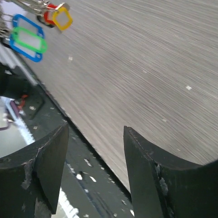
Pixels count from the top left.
Depth-wise, along the approach, the keys @ (29, 36) lies in front of the fingers by 106 mm.
The side-to-side move that centers the gripper on the keys @ (29, 36) is 74 mm to the left.
